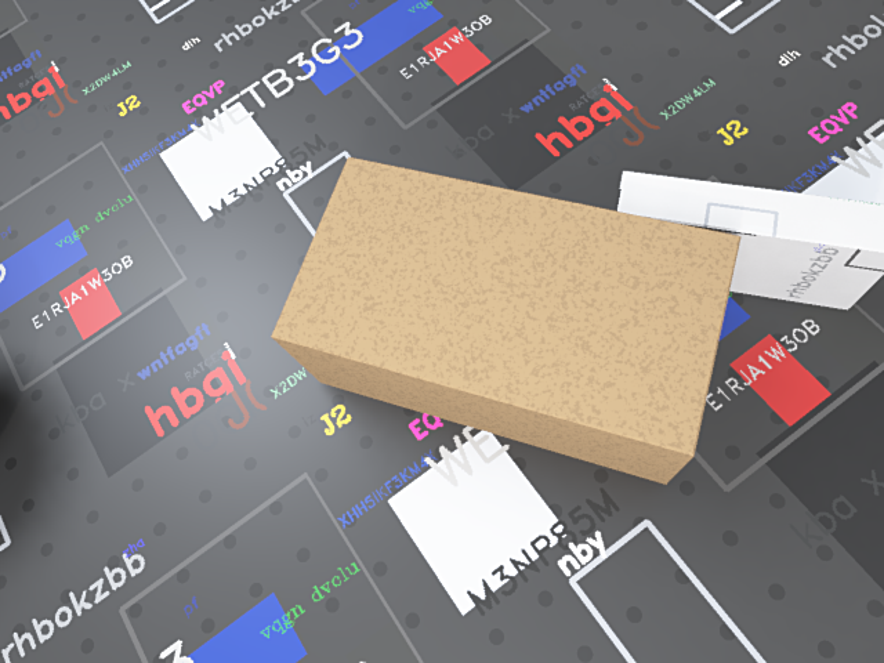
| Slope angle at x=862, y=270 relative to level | 90 deg |
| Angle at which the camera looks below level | 67 deg |
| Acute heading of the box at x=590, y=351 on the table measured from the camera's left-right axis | 19 deg |
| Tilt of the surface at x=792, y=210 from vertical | 90 deg |
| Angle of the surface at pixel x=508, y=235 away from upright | 90 deg |
